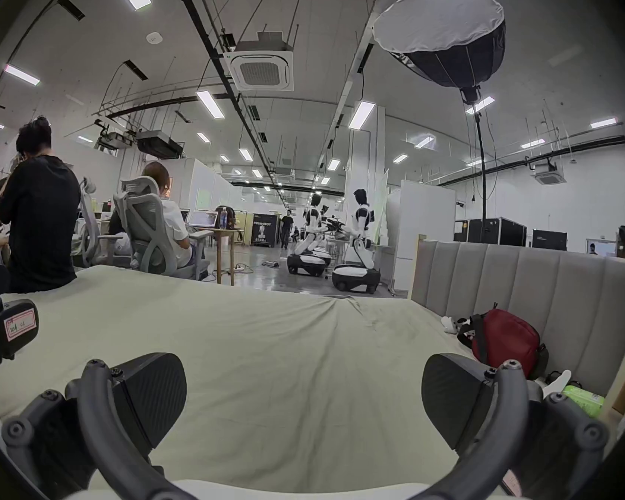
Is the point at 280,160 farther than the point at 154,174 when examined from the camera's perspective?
Yes

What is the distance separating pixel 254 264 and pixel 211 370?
4.127 metres

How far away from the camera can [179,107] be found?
4.748 m

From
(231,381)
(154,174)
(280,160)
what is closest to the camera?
(231,381)

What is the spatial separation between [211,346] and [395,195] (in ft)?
11.656

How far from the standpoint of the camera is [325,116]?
5.792 meters

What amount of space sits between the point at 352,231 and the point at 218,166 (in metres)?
6.341

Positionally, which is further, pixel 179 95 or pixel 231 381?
pixel 179 95

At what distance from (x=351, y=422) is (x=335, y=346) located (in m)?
0.278

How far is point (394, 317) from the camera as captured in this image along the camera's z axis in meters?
0.831

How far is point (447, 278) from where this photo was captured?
0.835 metres

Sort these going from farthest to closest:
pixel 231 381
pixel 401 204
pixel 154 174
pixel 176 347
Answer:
pixel 401 204 > pixel 154 174 > pixel 176 347 > pixel 231 381

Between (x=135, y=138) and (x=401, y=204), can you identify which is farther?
(x=135, y=138)

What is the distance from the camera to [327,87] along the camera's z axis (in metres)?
4.553

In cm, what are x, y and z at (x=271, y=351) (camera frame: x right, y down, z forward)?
(-10.6, 26.2, 50.3)

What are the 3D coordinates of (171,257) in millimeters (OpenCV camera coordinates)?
(-893, 49, 1151)

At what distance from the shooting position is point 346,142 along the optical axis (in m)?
6.336

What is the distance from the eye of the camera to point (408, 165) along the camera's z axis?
21.323ft

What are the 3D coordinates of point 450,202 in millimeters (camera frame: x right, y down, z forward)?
(2212, -758, 2908)

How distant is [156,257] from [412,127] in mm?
7489

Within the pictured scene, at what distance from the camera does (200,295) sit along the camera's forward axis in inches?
32.34

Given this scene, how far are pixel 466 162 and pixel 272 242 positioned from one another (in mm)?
7513

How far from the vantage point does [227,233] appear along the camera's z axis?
2.043m
